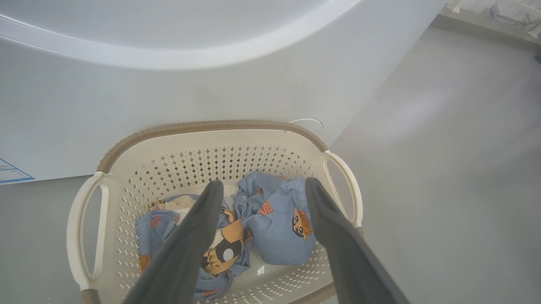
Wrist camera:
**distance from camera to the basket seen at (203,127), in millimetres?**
279

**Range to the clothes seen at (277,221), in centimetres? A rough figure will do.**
28

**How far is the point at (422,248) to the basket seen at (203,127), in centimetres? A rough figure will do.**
49

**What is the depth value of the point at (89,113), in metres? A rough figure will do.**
0.22

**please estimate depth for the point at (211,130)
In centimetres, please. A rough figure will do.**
29

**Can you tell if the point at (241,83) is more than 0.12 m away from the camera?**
Yes

